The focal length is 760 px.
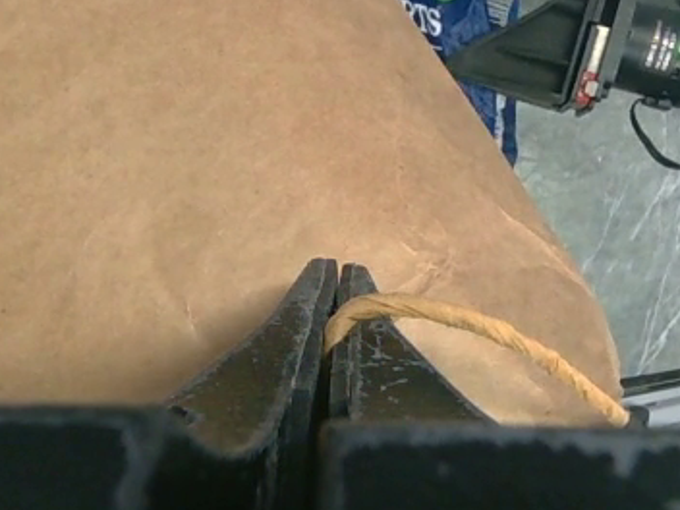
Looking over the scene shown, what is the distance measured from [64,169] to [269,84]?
5.9 cm

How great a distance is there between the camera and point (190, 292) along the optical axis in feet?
0.61

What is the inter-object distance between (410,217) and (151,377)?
77mm

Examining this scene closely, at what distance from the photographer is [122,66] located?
0.665 feet

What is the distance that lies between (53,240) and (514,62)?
0.36m

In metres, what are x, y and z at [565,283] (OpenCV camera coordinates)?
(0.064, 0.008, 0.213)

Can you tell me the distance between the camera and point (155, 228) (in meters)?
0.19

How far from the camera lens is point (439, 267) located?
19.8cm

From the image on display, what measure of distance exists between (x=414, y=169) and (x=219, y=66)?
62 mm

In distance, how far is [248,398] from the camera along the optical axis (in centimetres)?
8.6

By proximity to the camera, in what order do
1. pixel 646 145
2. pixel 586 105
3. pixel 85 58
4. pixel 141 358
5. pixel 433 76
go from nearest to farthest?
1. pixel 141 358
2. pixel 85 58
3. pixel 433 76
4. pixel 586 105
5. pixel 646 145

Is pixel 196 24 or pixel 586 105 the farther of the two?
pixel 586 105

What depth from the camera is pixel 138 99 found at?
0.20 m

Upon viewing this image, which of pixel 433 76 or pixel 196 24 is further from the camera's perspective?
pixel 433 76

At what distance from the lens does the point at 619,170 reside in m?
0.69

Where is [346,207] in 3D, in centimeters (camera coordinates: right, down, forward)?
(0.2, -1.3, 19.9)

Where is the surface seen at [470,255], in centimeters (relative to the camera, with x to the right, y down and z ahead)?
(3.5, 0.0, 20.4)

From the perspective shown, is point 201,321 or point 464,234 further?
point 464,234

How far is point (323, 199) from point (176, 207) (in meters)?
0.04

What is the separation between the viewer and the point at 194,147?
19.7cm

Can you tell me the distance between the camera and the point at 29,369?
0.18 meters

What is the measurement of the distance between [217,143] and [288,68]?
34mm

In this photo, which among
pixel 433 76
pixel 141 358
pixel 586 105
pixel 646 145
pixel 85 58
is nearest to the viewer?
pixel 141 358
